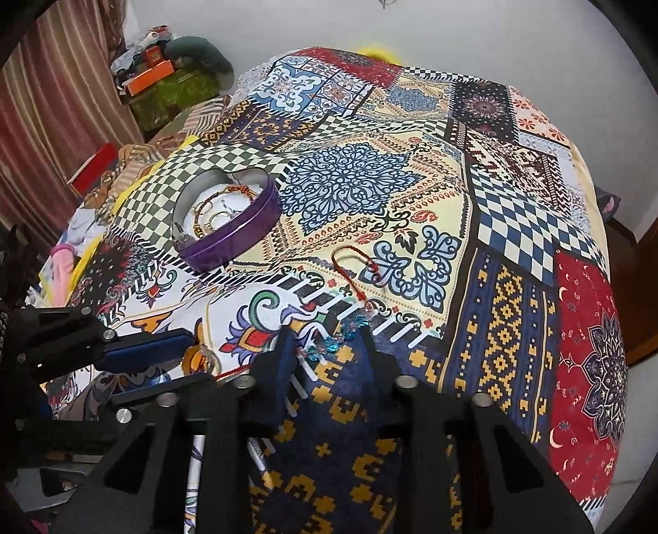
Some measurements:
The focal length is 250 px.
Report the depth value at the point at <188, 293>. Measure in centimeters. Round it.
19 cm
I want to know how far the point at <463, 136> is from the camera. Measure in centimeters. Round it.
26 cm
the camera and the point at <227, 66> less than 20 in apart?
nope
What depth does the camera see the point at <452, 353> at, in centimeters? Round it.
12 cm
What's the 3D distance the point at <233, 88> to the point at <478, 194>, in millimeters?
1757 mm
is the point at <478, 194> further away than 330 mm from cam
nope
